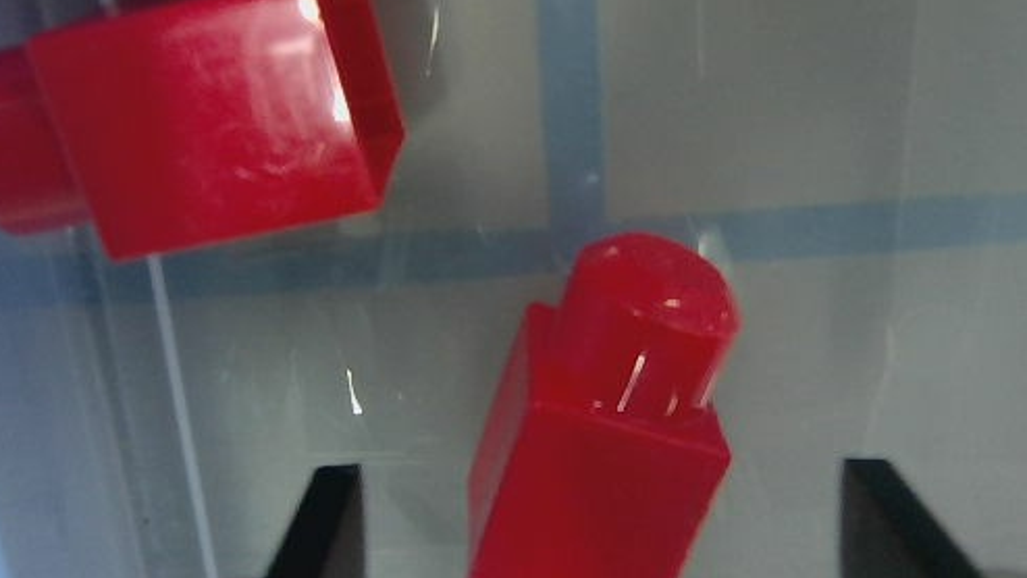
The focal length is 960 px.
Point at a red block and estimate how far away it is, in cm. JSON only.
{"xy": [219, 113], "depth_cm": 12.0}
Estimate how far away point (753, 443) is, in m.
0.184
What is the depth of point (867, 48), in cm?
16.0
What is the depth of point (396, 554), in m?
0.189
